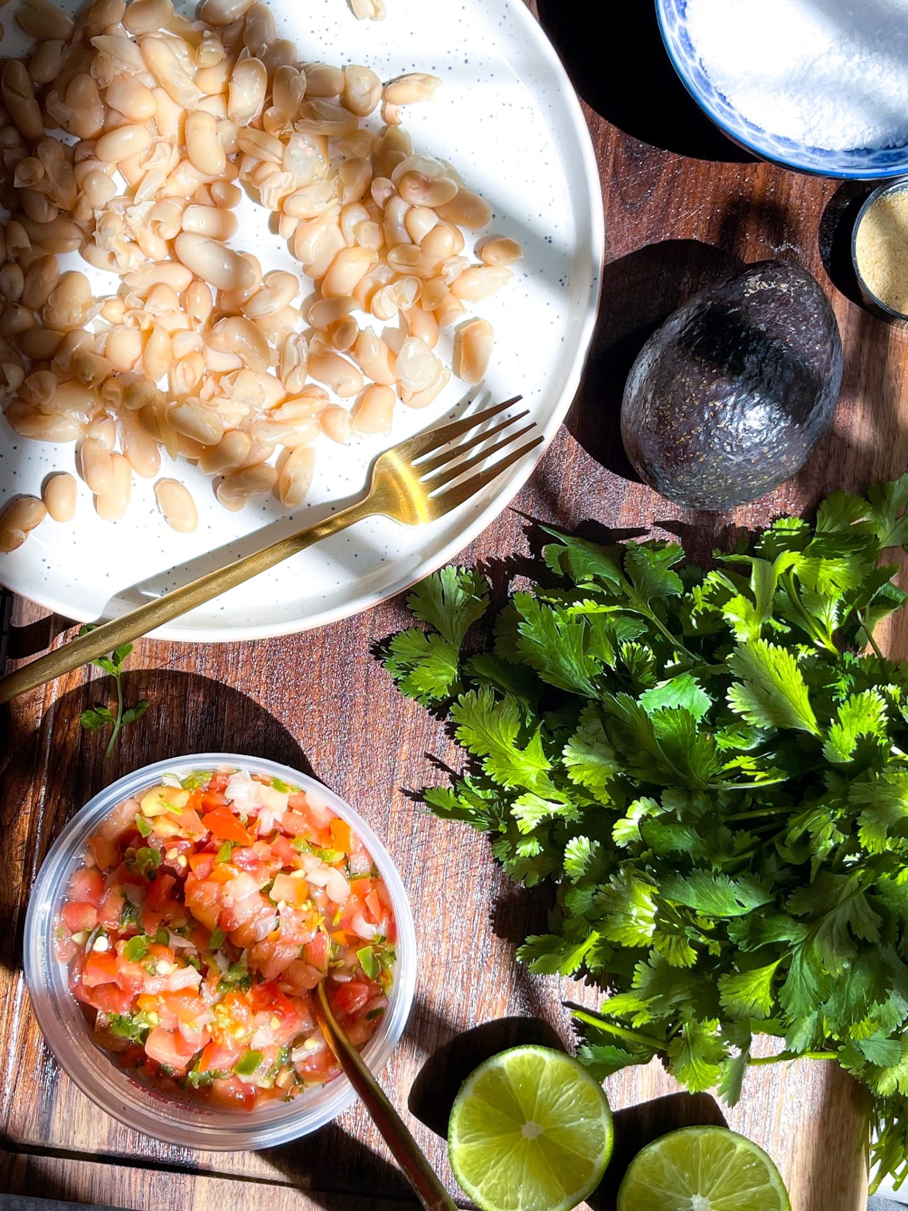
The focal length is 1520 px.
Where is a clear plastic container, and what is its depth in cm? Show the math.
Pixel: (122, 1080)
Opposite edges: (53, 848), (330, 1120)
Size in pixels = √((330 - 53)² + (1120 - 848)²) = 388 px
Real size ≈ 11.7 cm
Depth = focal length · real size / size in pixels = 1520 · 11.7 / 388 = 45.8 cm
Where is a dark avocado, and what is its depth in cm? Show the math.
Pixel: (735, 389)
Opposite edges: (663, 493), (813, 277)
Size in pixels = √((813 - 663)² + (493 - 277)²) = 263 px
Real size ≈ 7.5 cm
Depth = focal length · real size / size in pixels = 1520 · 7.5 / 263 = 43.3 cm
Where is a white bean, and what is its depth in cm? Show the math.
Pixel: (213, 262)
Opposite edges: (176, 240), (253, 284)
Size in pixels = √((253 - 176)² + (284 - 240)²) = 89 px
Real size ≈ 2.7 cm
Depth = focal length · real size / size in pixels = 1520 · 2.7 / 89 = 46.1 cm
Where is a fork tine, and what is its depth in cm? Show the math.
Pixel: (448, 431)
Opposite edges: (397, 454), (522, 397)
Size in pixels = √((522 - 397)² + (454 - 397)²) = 137 px
Real size ≈ 4.1 cm
Depth = focal length · real size / size in pixels = 1520 · 4.1 / 137 = 45.5 cm
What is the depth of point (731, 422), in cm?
42.8
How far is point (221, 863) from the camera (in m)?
0.458
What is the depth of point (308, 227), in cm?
45.8
